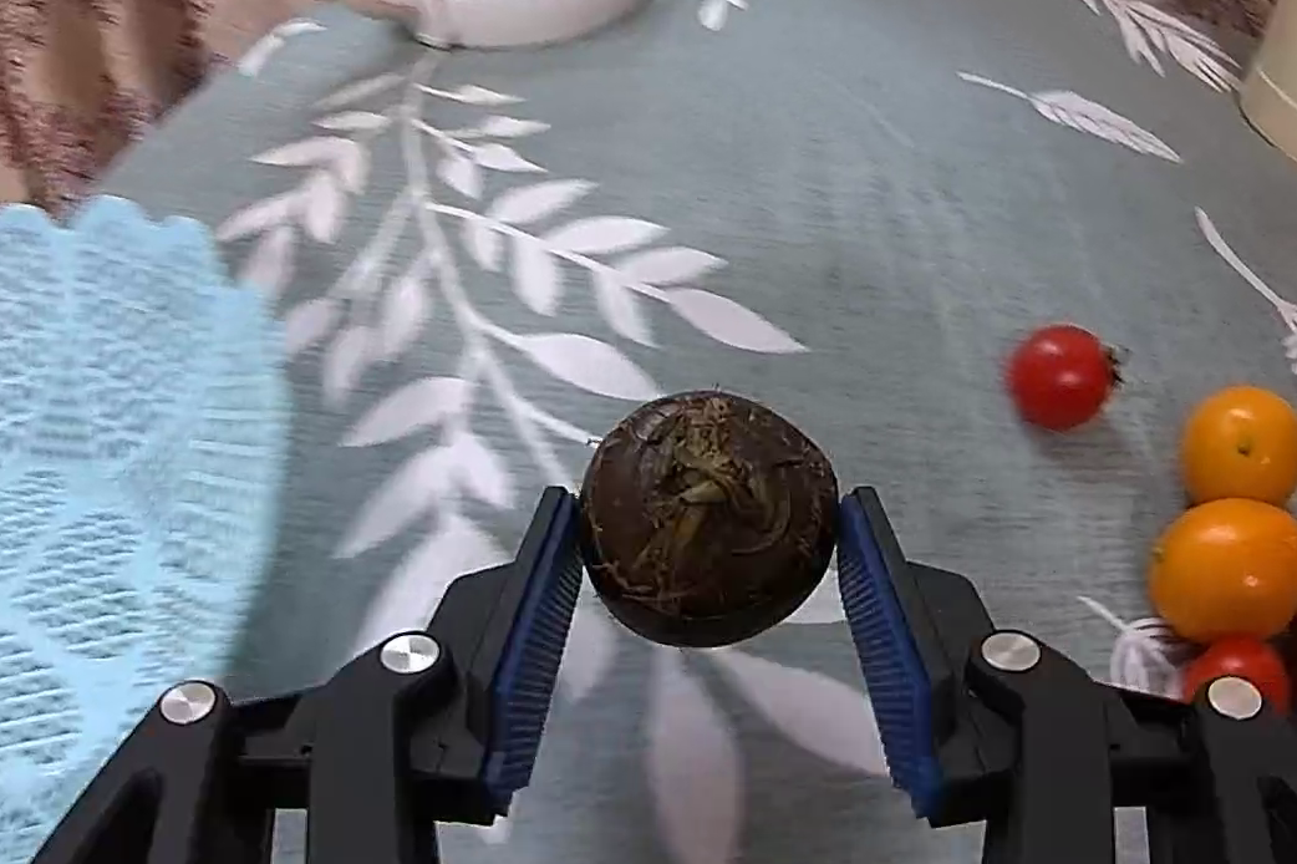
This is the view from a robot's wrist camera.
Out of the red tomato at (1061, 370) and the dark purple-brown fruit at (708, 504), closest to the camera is the dark purple-brown fruit.
